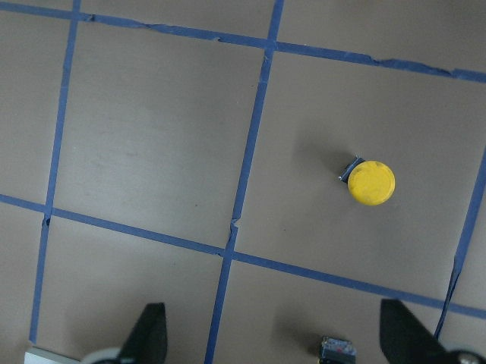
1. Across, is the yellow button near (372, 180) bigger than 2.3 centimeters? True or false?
True.
